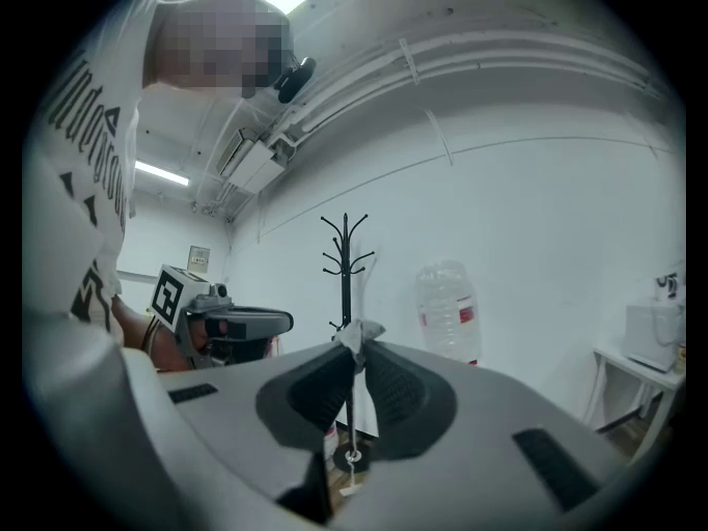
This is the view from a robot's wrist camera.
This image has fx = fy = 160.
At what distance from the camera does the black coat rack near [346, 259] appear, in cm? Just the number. 96.4
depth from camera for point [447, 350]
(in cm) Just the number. 57.0
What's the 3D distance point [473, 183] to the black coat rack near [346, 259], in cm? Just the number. 96.4
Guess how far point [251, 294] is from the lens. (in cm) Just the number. 217.2
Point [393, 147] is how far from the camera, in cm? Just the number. 117.7
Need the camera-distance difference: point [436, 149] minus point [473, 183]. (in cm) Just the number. 16.0
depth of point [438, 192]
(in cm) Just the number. 93.3
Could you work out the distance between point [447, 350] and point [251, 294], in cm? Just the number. 260.1
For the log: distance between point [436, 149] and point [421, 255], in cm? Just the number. 83.6
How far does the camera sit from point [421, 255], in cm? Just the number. 94.6
